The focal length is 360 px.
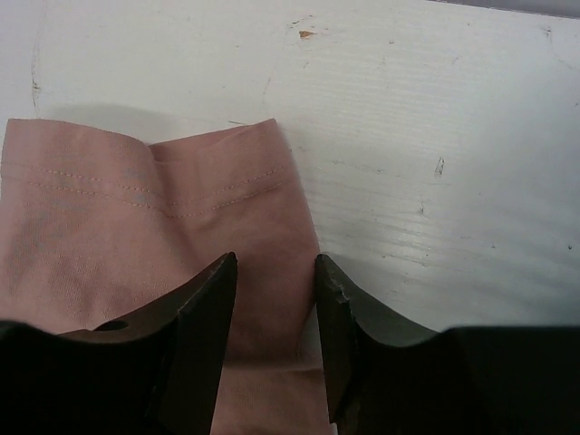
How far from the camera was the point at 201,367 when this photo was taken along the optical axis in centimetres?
8.8

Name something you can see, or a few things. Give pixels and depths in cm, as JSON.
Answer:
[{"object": "sleeve", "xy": [109, 207], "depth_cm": 14.3}]

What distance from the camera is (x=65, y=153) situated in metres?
0.141

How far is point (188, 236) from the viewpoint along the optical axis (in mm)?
150

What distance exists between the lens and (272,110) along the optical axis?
0.505ft

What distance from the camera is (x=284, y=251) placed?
14.5 centimetres

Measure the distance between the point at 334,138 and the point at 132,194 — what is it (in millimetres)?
86

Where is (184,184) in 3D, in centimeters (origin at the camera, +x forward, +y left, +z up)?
(15.2, 4.5, 1.6)

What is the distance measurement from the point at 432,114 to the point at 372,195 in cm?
4.1

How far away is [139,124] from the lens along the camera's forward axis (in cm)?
16.3

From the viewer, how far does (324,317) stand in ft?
0.366

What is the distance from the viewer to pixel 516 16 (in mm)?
139

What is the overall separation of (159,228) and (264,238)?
0.043m

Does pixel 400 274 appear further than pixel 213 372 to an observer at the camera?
Yes

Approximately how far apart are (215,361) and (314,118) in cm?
10.2

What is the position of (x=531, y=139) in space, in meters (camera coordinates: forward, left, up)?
(0.138, -0.095, 0.033)

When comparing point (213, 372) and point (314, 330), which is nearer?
point (213, 372)

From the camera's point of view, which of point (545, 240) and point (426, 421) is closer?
point (426, 421)
